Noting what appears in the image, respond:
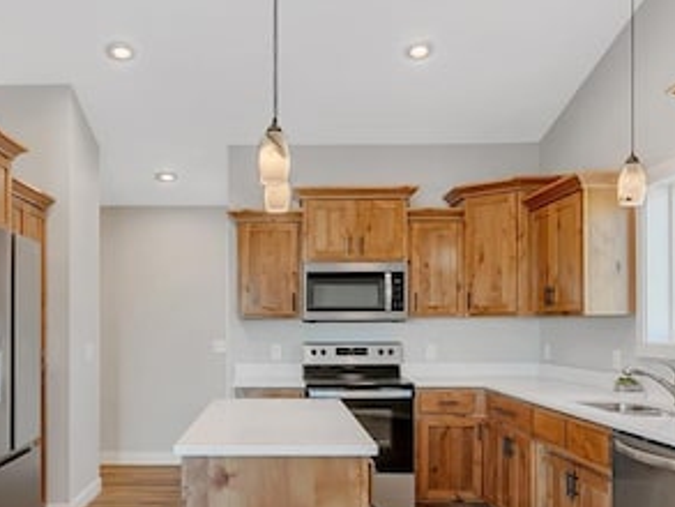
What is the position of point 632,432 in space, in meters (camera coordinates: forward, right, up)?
(2.75, 1.19, -0.74)

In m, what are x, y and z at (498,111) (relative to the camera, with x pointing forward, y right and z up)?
(5.25, 1.18, 1.03)

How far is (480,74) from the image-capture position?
190 inches

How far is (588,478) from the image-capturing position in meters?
3.25

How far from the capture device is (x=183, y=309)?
6229mm

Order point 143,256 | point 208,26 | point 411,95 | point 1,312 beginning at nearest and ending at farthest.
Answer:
1. point 1,312
2. point 208,26
3. point 411,95
4. point 143,256

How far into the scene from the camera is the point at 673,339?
12.7 feet

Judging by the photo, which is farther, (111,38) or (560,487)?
(111,38)

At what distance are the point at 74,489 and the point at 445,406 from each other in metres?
2.67

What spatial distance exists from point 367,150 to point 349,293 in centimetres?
125

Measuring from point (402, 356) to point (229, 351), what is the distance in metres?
1.38

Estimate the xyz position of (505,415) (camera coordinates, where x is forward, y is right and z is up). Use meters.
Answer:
(4.38, 1.09, -1.08)

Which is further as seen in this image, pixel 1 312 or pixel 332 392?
pixel 332 392

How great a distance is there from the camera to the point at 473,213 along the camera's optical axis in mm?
5148

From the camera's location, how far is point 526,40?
4534 millimetres

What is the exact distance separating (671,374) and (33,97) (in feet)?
14.1

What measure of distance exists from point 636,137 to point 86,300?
3.81m

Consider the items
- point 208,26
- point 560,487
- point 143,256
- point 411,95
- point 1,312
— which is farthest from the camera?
point 143,256

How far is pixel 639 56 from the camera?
428cm

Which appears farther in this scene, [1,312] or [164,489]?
[164,489]

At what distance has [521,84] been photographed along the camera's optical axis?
496 cm

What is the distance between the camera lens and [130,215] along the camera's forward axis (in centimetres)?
626

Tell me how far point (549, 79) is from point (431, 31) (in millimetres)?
1048
